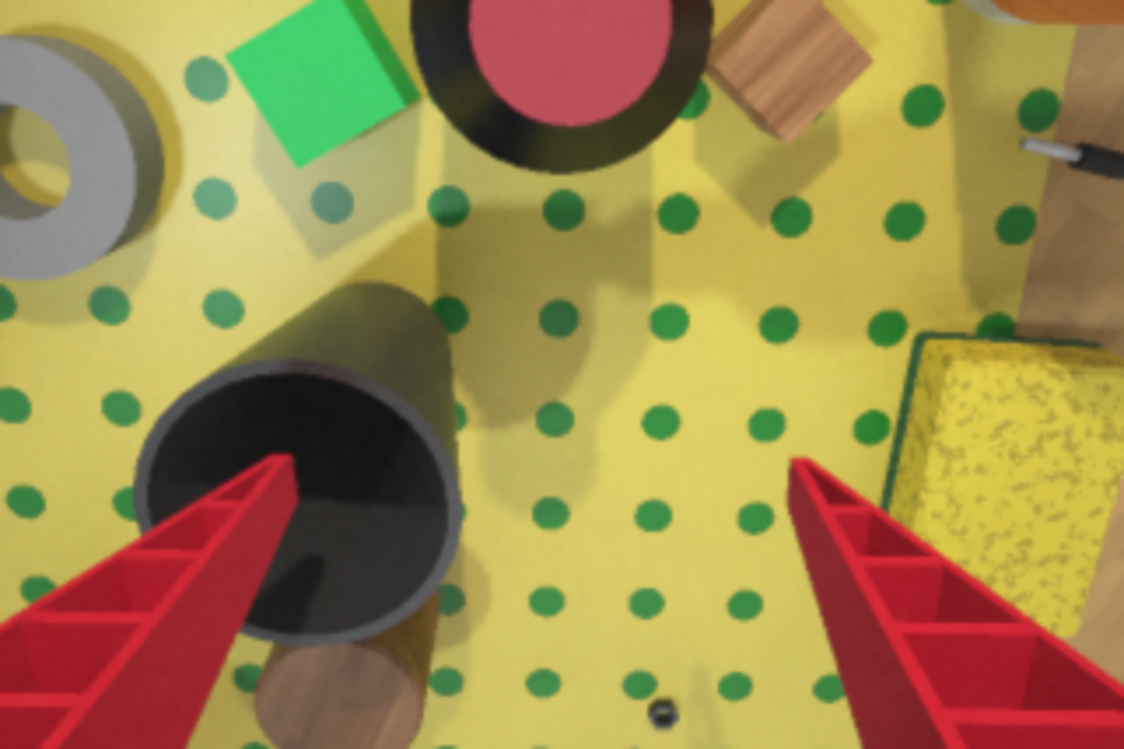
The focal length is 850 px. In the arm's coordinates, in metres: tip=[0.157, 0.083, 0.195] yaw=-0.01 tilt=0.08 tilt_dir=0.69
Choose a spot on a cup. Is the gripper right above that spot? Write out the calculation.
Cup: pixel (341, 453)
Spot straight below the gripper: (535, 309)
Offset right in the image ≈ -0.059 m
Offset up in the image ≈ -0.037 m
Image right, in the arm's axes = (cos(yaw), sin(yaw)) = (cos(-0.01), sin(-0.01)) = (1.000, -0.010)
Image up, in the arm's axes = (-sin(yaw), cos(yaw)) = (0.010, 1.000)
Move = offset right * image right + offset up * image up = -0.059 * (1.000, -0.010) + (-0.037) * (0.010, 1.000) = (-0.059, -0.036) m
Goal = tip + move = (0.157, 0.083) + (-0.059, -0.036) = (0.098, 0.047) m
Distance to move = sqrt((-0.059)^2 + (-0.036)^2) = 0.069 m
Lined up (within 0.02 m)? 0.069 >= 0.02, so no
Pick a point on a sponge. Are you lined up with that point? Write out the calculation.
Sponge: pixel (1013, 460)
Spot straight below the gripper: (535, 309)
Offset right in the image ≈ 0.142 m
Offset up in the image ≈ -0.042 m
Image right, in the arm's axes = (cos(yaw), sin(yaw)) = (cos(-0.01), sin(-0.01)) = (1.000, -0.010)
Image up, in the arm's axes = (-sin(yaw), cos(yaw)) = (0.010, 1.000)
Move = offset right * image right + offset up * image up = 0.142 * (1.000, -0.010) + (-0.042) * (0.010, 1.000) = (0.142, -0.043) m
Goal = tip + move = (0.157, 0.083) + (0.142, -0.043) = (0.299, 0.040) m
Distance to move = sqrt(0.142^2 + (-0.043)^2) = 0.148 m
Lined up (within 0.02 m)? 0.148 >= 0.02, so no
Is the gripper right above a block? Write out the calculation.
Block: pixel (323, 75)
Spot straight below the gripper: (535, 309)
Offset right in the image ≈ -0.051 m
Offset up in the image ≈ 0.074 m
Image right, in the arm's axes = (cos(yaw), sin(yaw)) = (cos(-0.01), sin(-0.01)) = (1.000, -0.010)
Image up, in the arm's axes = (-sin(yaw), cos(yaw)) = (0.010, 1.000)
Move = offset right * image right + offset up * image up = -0.051 * (1.000, -0.010) + 0.074 * (0.010, 1.000) = (-0.050, 0.075) m
Goal = tip + move = (0.157, 0.083) + (-0.050, 0.075) = (0.107, 0.158) m
Distance to move = sqrt((-0.050)^2 + 0.075^2) = 0.090 m
Lined up (within 0.02 m)? 0.090 >= 0.02, so no
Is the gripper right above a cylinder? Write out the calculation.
Cylinder: pixel (348, 694)
Spot straight below the gripper: (535, 309)
Offset right in the image ≈ -0.057 m
Offset up in the image ≈ -0.100 m
Image right, in the arm's axes = (cos(yaw), sin(yaw)) = (cos(-0.01), sin(-0.01)) = (1.000, -0.010)
Image up, in the arm's axes = (-sin(yaw), cos(yaw)) = (0.010, 1.000)
Move = offset right * image right + offset up * image up = -0.057 * (1.000, -0.010) + (-0.100) * (0.010, 1.000) = (-0.058, -0.099) m
Goal = tip + move = (0.157, 0.083) + (-0.058, -0.099) = (0.099, -0.016) m
Distance to move = sqrt((-0.058)^2 + (-0.099)^2) = 0.115 m
Lined up (within 0.02 m)? 0.115 >= 0.02, so no
